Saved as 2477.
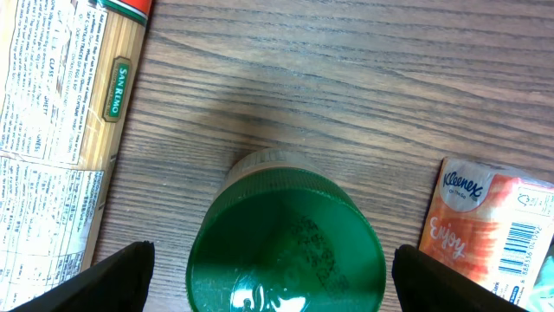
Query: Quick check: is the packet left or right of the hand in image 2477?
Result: right
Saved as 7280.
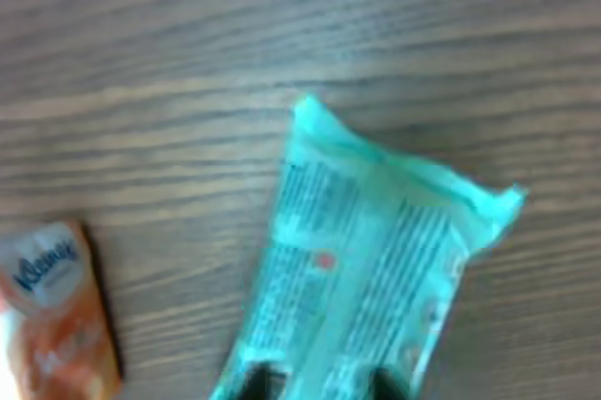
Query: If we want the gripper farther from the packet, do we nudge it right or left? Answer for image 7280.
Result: right
